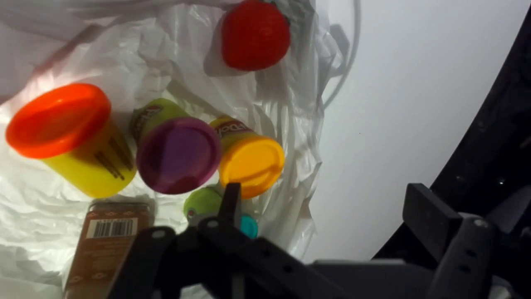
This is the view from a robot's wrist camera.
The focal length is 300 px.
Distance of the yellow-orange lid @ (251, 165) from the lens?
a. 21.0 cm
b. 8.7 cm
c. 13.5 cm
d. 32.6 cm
a
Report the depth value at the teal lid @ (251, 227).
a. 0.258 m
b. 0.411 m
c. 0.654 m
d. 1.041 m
a
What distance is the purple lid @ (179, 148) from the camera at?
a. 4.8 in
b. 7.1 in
b
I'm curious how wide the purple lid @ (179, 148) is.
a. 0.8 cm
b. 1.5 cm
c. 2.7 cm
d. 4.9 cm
d
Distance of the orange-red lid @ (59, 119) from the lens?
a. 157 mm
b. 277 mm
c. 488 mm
a
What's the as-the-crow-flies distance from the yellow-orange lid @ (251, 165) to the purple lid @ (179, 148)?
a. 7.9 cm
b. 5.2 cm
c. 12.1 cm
b
